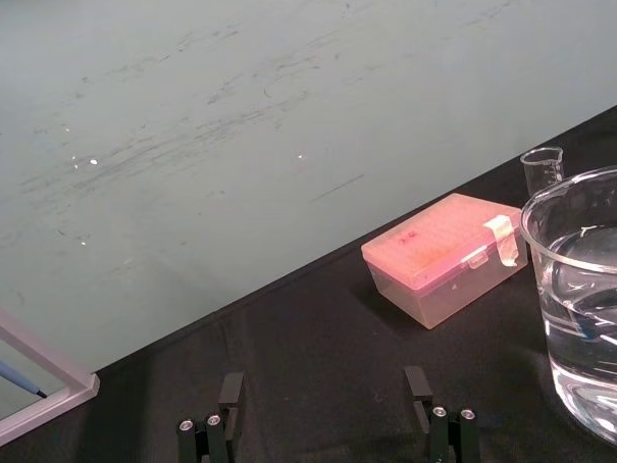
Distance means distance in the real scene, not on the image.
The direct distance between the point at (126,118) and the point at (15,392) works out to forty-nine centimetres.
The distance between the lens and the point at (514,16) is seventy-one centimetres.
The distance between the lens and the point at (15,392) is sixty-six centimetres.
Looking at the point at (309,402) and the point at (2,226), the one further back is the point at (2,226).
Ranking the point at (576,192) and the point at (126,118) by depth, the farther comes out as the point at (126,118).
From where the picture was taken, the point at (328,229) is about seventy-four centimetres away.
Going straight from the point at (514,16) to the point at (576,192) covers sixty-six centimetres.
